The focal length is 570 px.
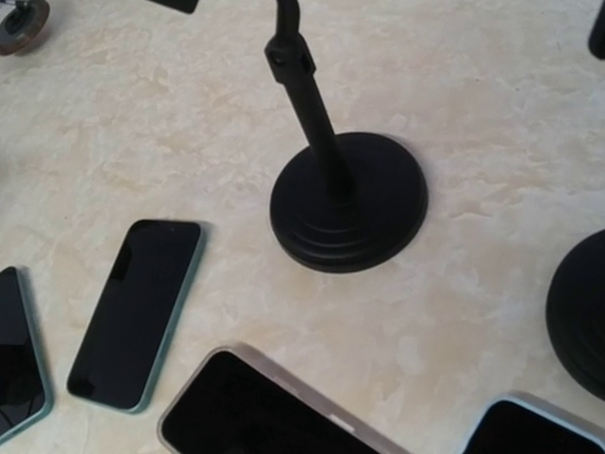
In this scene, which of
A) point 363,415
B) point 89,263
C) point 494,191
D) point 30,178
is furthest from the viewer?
point 30,178

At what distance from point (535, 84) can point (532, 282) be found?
168mm

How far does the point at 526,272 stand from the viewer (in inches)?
13.27

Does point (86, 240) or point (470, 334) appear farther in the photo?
point (86, 240)

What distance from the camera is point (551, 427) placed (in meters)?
0.28

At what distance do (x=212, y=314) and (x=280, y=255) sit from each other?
0.06 meters

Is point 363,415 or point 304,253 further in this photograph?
point 304,253

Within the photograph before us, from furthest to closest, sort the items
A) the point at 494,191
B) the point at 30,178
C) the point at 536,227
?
the point at 30,178 → the point at 494,191 → the point at 536,227

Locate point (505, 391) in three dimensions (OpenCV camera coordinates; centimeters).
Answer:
(11.4, 9.2, 30.4)

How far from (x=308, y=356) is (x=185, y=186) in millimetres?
187

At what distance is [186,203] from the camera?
1.473 feet

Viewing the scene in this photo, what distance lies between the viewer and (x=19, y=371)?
397 millimetres

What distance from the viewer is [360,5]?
1.715 ft

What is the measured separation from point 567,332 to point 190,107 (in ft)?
1.22

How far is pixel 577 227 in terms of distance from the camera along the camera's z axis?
13.46 inches

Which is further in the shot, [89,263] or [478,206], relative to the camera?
[89,263]

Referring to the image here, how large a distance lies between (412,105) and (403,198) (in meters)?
0.10

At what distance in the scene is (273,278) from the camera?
1.272 ft

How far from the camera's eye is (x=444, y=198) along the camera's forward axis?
1.256ft

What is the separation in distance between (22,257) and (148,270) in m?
0.15

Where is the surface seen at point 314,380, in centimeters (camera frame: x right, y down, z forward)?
(0.7, 9.3, 34.1)

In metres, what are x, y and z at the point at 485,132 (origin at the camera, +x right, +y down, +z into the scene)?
(0.134, -0.068, 0.401)

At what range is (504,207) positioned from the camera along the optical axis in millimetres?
365
